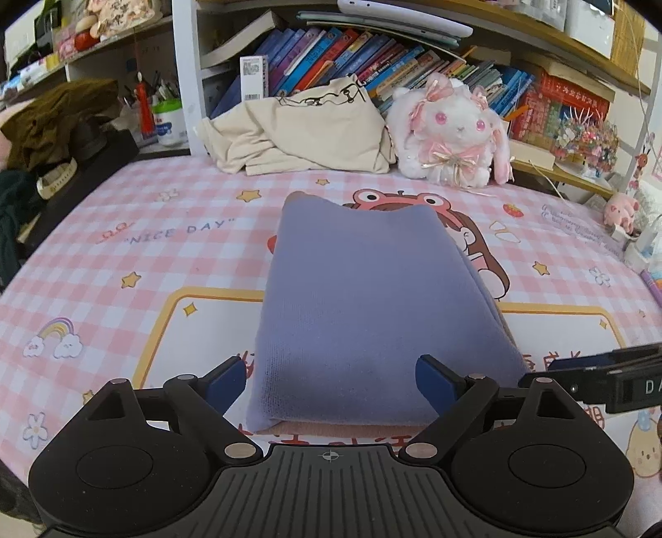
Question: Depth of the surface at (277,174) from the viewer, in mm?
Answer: 457 millimetres.

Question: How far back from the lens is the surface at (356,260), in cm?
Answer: 25 centimetres.

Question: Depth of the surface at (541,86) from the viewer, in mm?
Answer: 411 millimetres.

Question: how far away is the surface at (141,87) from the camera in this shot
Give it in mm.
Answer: 441 millimetres.

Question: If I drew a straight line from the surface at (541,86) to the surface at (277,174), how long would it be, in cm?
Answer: 55 centimetres.

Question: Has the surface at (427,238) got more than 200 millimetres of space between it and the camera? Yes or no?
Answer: Yes.

